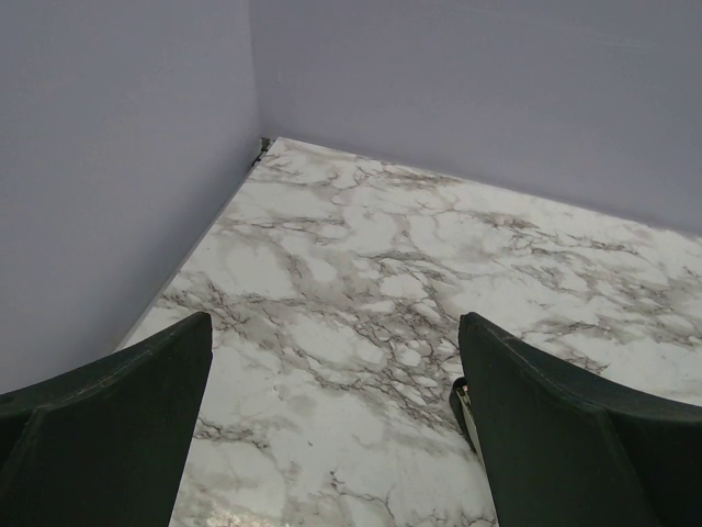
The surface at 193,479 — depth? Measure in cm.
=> I'd say 36.9 cm.
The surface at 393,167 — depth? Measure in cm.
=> I'd say 69.5 cm.
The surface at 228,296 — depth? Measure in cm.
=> I'd say 49.9 cm.
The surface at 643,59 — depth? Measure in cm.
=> I'd say 52.1 cm.
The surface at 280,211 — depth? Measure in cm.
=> I'd say 60.3 cm.
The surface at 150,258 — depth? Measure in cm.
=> I'd say 51.5 cm.
